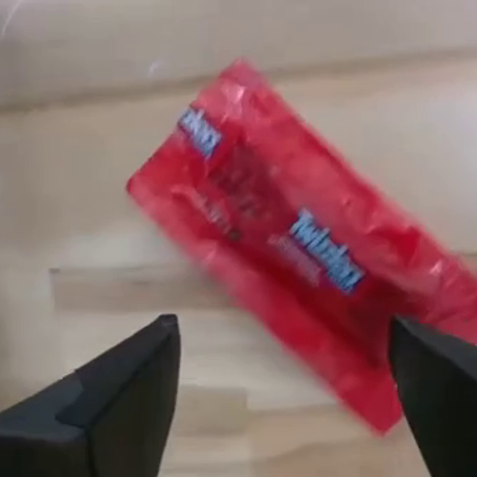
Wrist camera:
Compared with the fingertips, the red candy at column 318, row 248 sits off to the side by 1.1 centimeters to the right.
Along the gripper's pointing direction, the red candy at column 318, row 248 lies ahead of the fingertips by 2.8 centimeters.
As shown by the wrist cam, the gripper reaches the red candy at column 318, row 248 in aim by moving up.
